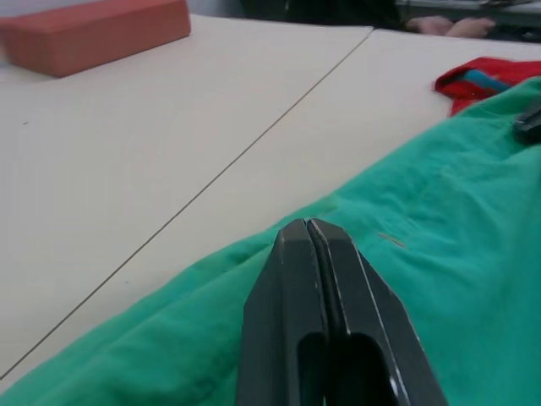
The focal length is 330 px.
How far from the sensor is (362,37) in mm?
514

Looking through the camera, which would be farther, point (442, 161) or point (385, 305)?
point (442, 161)

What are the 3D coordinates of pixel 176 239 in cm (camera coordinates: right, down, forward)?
(-5.0, 2.0, 17.6)

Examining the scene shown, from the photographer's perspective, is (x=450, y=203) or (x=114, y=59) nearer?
(x=450, y=203)

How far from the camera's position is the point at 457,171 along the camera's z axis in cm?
15.7

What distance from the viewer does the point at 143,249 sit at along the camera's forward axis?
17.2 cm

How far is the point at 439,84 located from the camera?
1.062 ft

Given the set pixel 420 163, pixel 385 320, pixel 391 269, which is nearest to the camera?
pixel 385 320

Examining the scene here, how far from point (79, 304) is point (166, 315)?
88 mm

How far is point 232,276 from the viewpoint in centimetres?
9.5

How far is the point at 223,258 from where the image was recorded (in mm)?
121

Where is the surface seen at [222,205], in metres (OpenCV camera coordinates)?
(-0.028, 0.003, 0.197)

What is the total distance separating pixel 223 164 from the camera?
232 millimetres

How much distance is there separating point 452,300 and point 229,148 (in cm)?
18.6

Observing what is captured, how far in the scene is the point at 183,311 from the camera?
0.276ft

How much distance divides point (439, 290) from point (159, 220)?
0.479 feet

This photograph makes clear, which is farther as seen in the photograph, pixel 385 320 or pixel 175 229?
pixel 175 229

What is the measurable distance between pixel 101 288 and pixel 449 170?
0.173m

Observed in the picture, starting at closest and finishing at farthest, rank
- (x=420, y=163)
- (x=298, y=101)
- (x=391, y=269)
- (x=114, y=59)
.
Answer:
(x=391, y=269) → (x=420, y=163) → (x=298, y=101) → (x=114, y=59)

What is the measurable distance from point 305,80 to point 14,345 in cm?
32.8

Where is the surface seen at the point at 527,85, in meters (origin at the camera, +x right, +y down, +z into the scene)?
(0.176, -0.079, 0.223)

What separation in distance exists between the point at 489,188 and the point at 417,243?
2.07 inches

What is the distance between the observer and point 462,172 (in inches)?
6.13
